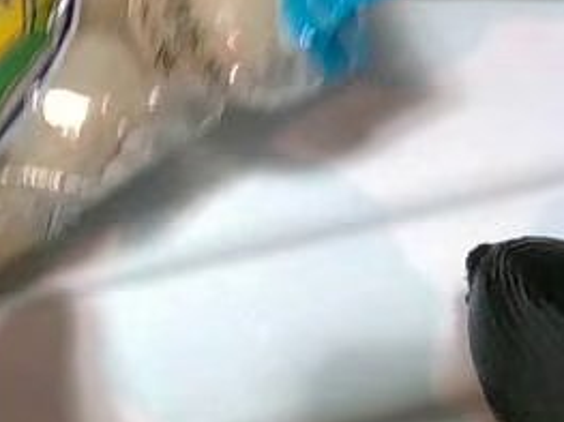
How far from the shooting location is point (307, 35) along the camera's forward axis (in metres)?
0.114

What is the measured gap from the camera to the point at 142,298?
13.1cm

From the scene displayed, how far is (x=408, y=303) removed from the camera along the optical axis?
0.133m

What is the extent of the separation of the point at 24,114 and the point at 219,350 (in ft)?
0.146

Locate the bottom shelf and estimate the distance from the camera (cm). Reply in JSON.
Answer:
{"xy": [367, 255], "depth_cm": 13.6}

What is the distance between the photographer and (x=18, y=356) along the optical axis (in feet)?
0.415

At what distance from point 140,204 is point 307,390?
3.9 centimetres

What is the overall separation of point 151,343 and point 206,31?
4.6 centimetres

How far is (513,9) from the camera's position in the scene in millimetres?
160

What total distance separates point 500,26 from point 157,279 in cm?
7.6

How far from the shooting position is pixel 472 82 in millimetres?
152

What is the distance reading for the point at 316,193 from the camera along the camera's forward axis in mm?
140

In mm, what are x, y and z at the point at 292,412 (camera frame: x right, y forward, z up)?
(1, 125, -28)

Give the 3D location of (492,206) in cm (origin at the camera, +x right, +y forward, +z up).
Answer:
(3.2, 14.2, 0.1)

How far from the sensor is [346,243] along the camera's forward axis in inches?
5.40
